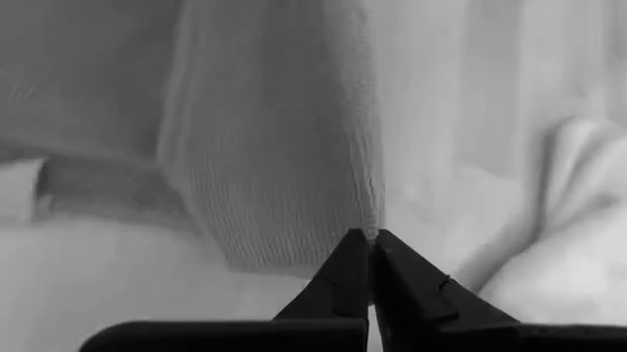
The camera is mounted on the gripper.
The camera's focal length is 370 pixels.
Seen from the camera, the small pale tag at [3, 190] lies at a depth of 12.5 centimetres.
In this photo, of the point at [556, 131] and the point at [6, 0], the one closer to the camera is the point at [6, 0].
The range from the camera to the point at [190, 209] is 14.3 centimetres.
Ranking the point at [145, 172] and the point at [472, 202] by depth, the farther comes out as the point at [472, 202].
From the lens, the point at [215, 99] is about 14.8 centimetres away.
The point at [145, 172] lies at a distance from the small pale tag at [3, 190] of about 4.2 centimetres.
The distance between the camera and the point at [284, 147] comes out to 13.9 centimetres.
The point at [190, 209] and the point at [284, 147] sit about 4.3 centimetres from each other.
